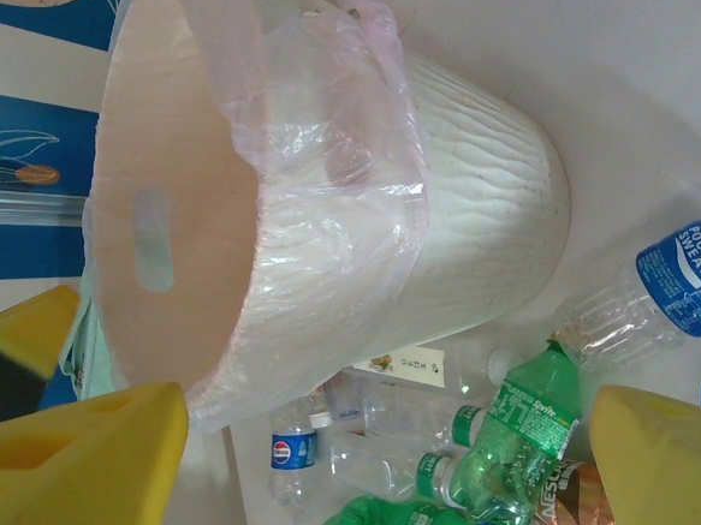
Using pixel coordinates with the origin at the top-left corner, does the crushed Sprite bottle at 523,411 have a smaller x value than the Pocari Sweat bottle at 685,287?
yes
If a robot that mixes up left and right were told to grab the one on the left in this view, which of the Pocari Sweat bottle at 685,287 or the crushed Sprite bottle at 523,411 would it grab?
the Pocari Sweat bottle
